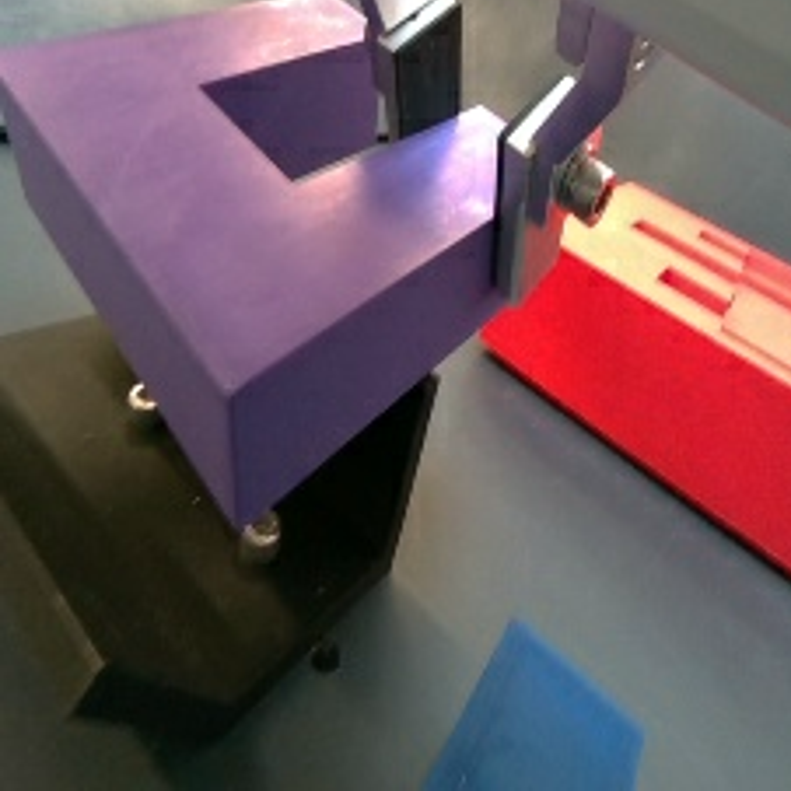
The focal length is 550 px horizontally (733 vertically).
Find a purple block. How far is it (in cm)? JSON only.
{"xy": [267, 316], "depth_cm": 9.4}
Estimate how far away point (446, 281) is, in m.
0.117
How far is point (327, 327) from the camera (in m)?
0.096
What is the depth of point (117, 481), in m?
0.138
